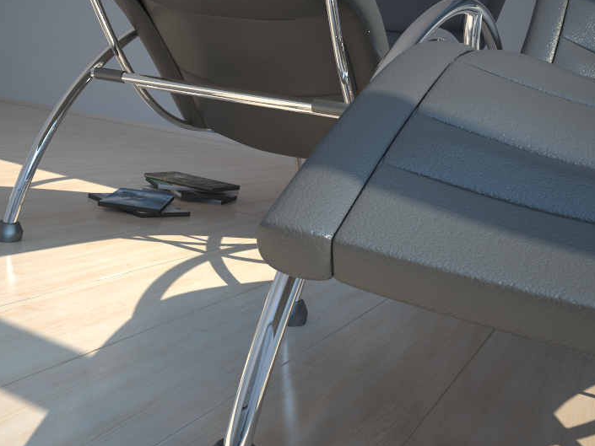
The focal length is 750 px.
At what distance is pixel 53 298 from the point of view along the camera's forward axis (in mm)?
1410

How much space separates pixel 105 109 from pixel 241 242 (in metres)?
3.86

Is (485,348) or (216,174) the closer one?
(485,348)

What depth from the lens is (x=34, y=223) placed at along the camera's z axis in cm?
198

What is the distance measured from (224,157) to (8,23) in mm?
2843

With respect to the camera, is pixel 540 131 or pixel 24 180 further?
pixel 24 180

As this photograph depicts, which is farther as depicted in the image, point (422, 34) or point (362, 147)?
point (422, 34)

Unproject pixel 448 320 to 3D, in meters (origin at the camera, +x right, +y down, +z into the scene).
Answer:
(0.33, 0.21, 1.65)

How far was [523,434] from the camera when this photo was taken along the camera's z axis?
3.68 feet

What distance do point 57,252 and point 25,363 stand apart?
0.67 meters

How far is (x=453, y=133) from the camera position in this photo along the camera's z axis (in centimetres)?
74

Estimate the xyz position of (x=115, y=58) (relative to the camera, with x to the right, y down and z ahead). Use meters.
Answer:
(-1.37, -1.24, 5.56)

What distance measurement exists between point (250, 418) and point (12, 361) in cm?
44

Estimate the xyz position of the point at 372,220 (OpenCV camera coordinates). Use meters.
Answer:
(0.06, 0.00, 0.61)

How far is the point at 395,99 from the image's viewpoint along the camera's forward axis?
2.64 feet

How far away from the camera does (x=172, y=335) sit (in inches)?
51.6

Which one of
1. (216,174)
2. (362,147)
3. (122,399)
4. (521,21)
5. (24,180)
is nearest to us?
(362,147)

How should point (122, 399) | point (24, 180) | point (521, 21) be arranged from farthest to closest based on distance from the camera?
point (521, 21) > point (24, 180) > point (122, 399)

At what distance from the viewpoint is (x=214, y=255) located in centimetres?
192

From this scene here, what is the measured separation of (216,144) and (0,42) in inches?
92.7

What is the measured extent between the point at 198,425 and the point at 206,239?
114 cm

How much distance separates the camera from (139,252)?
1.85 meters

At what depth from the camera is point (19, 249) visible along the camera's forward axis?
1.71 m
